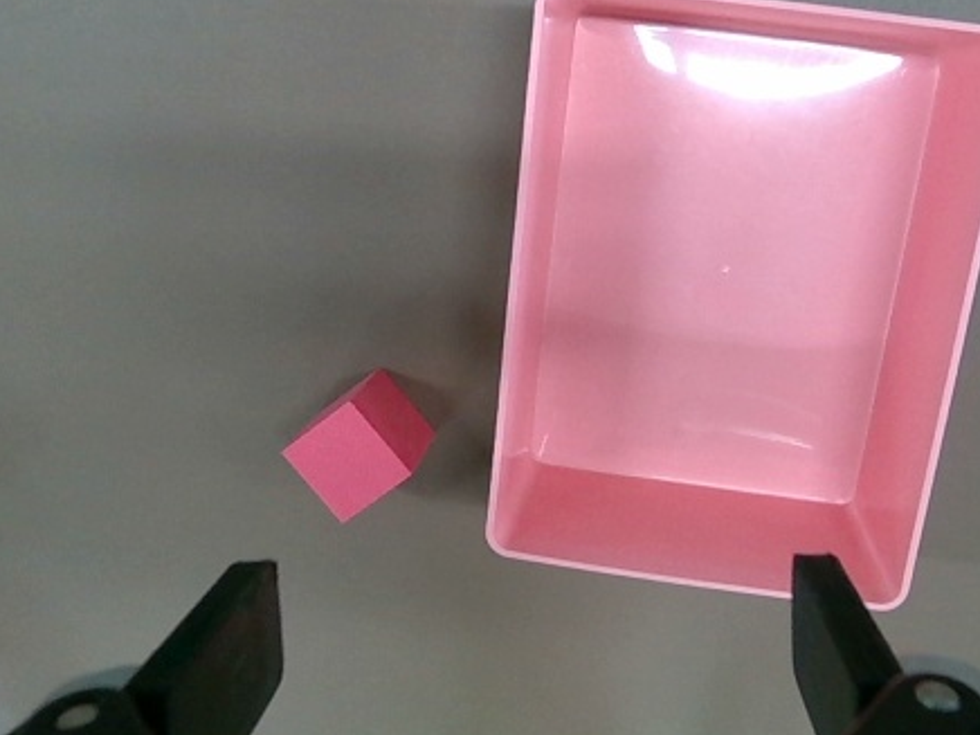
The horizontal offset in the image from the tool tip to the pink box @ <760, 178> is 0.117 m to the right.
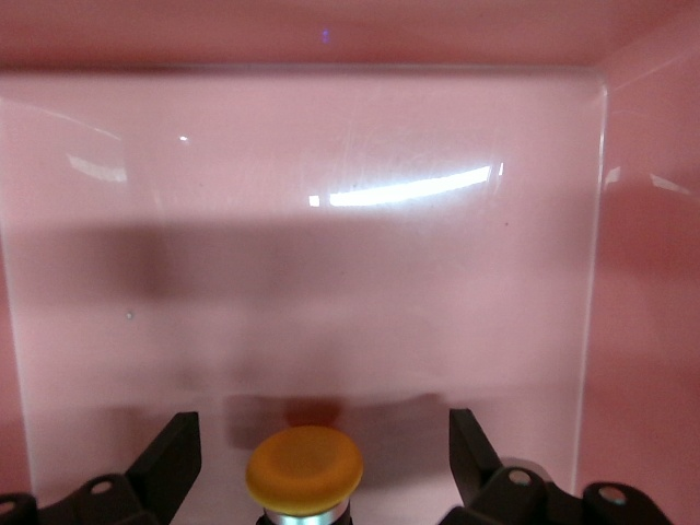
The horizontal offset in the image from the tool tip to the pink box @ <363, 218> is 0.015 m to the right.
